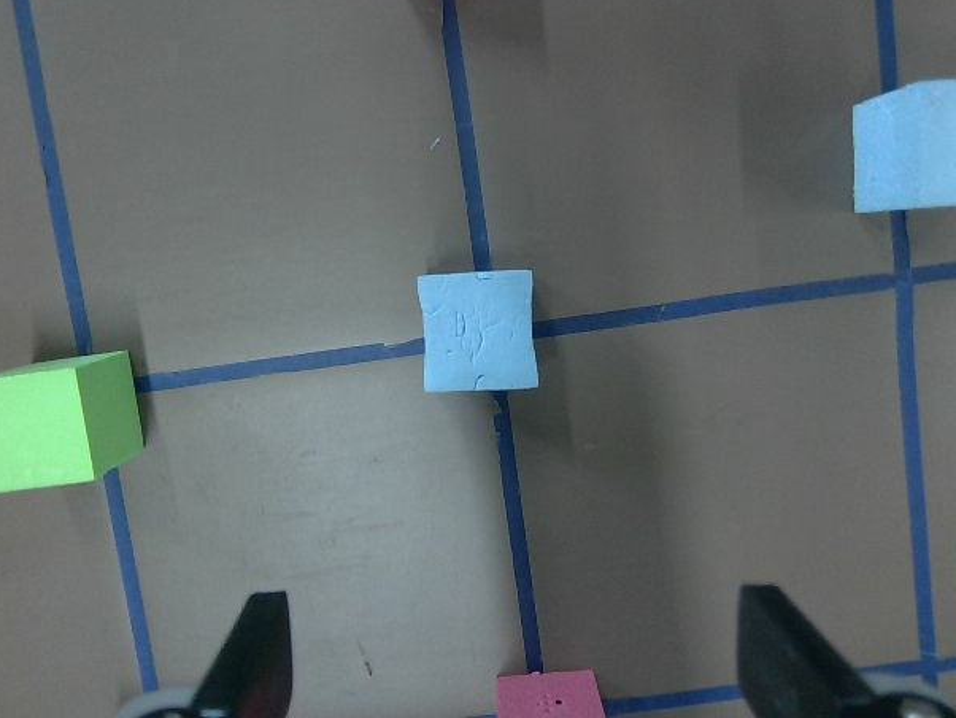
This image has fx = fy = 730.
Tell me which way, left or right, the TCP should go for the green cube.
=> From what I can see, left.
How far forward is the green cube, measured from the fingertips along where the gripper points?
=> That'd be 9.1 in.
